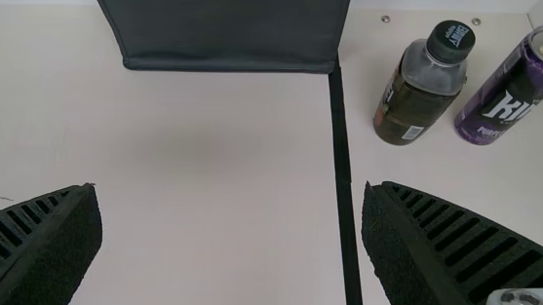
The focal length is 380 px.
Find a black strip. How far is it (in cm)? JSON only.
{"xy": [344, 179], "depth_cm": 47.4}
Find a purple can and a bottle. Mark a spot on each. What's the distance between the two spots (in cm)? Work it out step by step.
Purple can: at (517, 86), depth ≈ 39.4 cm
Bottle: at (421, 84), depth ≈ 38.6 cm
Difference in the image plane ≈ 10.4 cm
Depth difference = 39.4 - 38.6 = 0.8 cm
Straight-line distance = sqrt(difference in the image plane^2 + depth difference^2) = sqrt(10.4^2 + 0.8^2) = 10.4 cm
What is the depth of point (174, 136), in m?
0.497
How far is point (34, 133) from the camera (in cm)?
49.7
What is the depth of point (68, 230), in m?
0.095
